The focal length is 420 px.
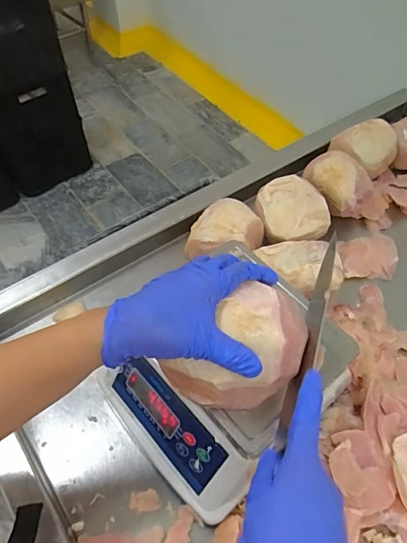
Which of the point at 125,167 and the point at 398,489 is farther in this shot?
the point at 125,167

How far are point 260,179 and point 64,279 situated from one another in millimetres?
383

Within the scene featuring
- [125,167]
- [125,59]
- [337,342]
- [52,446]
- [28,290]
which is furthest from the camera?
[125,59]

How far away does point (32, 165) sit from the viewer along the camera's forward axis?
1.799 metres

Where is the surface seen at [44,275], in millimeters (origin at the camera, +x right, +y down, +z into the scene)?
(-234, 6, 632)

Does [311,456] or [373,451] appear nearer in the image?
[311,456]

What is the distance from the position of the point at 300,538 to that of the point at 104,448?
0.347 metres

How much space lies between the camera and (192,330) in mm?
342

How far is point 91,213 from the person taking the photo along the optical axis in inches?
74.69

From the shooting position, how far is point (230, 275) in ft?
1.219

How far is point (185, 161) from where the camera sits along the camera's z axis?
2.057 meters

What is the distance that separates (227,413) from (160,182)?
1.682 meters

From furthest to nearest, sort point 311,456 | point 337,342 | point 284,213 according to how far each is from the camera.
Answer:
1. point 284,213
2. point 337,342
3. point 311,456

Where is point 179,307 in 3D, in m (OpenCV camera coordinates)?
(-0.019, 0.029, 0.349)

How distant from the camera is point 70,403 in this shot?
0.567m

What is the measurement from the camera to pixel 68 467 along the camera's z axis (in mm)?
521

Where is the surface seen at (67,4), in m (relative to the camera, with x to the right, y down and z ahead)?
(-0.772, -1.521, 2.399)

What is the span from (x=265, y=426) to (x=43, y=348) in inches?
8.71

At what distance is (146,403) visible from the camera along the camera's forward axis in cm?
49.5

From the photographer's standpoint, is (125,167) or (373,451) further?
(125,167)

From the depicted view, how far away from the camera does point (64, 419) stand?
55.5 centimetres

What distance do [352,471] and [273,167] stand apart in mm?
522

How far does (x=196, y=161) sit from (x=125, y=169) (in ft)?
1.125
